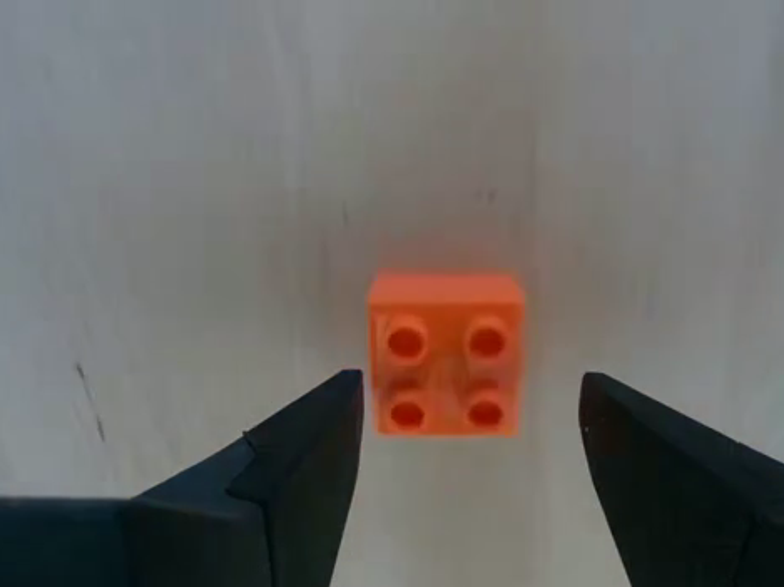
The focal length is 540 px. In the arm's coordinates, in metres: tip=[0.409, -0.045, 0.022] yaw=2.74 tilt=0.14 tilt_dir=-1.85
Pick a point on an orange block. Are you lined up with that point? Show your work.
Orange block: pixel (445, 318)
Going straight down, the gripper lands at: (473, 400)
Offset right in the image ≈ -0.006 m
Offset up in the image ≈ 0.017 m
Image right, in the arm's axes = (cos(yaw), sin(yaw)) = (cos(2.74), sin(2.74)) = (-0.920, 0.391)
Image up, in the arm's axes = (-sin(yaw), cos(yaw)) = (-0.391, -0.920)
Move = offset right * image right + offset up * image up = -0.006 * (-0.920, 0.391) + 0.017 * (-0.391, -0.920) = (-0.001, -0.018) m
New position = tip + move = (0.409, -0.045) + (-0.001, -0.018) = (0.408, -0.063) m
Distance to move = sqrt((-0.001)^2 + (-0.018)^2) = 0.018 m
Lined up (within 0.02 m)? 0.018 < 0.02, so yes
